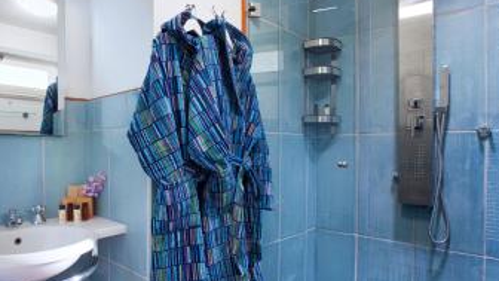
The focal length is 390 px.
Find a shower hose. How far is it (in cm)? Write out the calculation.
Pixel: (437, 198)
Edges: (438, 244), (440, 109)
Apparent size = sqrt((440 - 438)^2 + (244 - 109)^2) = 135 px
Actual size ≈ 66.8 cm
Distance = focal length * actual size / apparent size = 390 * 66.8 / 135 = 193.0 cm
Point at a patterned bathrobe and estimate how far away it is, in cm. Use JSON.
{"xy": [202, 168], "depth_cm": 150.1}
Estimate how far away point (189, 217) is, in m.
1.455
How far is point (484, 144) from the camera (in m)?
1.805
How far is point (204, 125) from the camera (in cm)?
144.7
